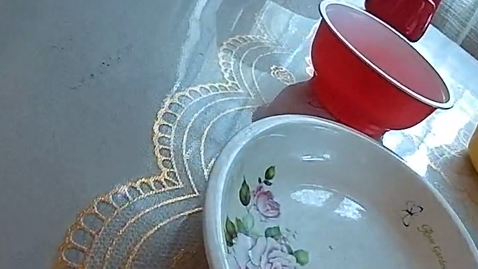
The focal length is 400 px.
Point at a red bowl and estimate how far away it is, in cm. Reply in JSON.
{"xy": [372, 80], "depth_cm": 22.7}
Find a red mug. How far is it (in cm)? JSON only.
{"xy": [402, 0], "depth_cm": 45.3}
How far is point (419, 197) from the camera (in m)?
0.21
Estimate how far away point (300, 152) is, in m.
0.20
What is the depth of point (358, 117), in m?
0.26
